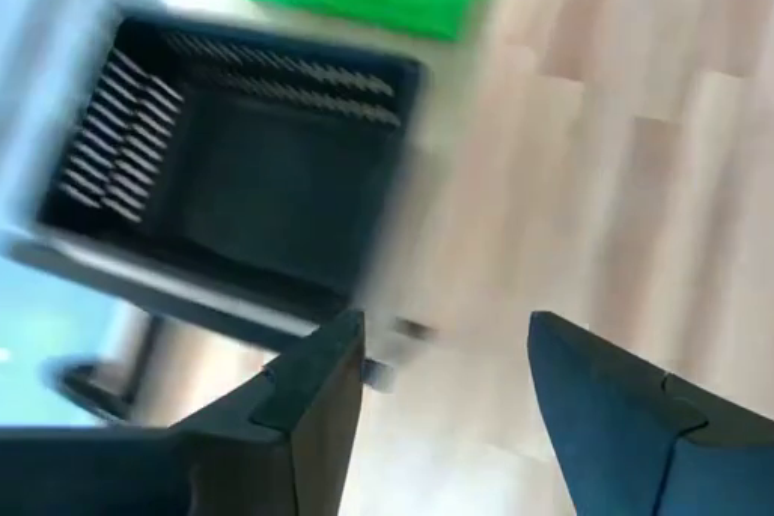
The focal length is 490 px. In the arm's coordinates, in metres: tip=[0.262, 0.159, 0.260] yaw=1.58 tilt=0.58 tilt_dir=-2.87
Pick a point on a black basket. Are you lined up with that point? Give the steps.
Black basket: pixel (225, 170)
Going straight down, the gripper lands at: (487, 346)
Gap right in the image ≈ -0.214 m
Gap up in the image ≈ 0.147 m
Image right, in the arm's axes = (cos(yaw), sin(yaw)) = (cos(1.58), sin(1.58)) = (-0.009, 1.000)
Image up, in the arm's axes = (-sin(yaw), cos(yaw)) = (-1.000, -0.009)
Move = gap right * image right + gap up * image up = -0.214 * (-0.009, 1.000) + 0.147 * (-1.000, -0.009) = (-0.145, -0.215) m
Target = tip + move = (0.262, 0.159) + (-0.145, -0.215) = (0.117, -0.056) m
Distance to move = sqrt((-0.145)^2 + (-0.215)^2) = 0.259 m
Lined up (within 0.02 m)? 0.259 >= 0.02, so no
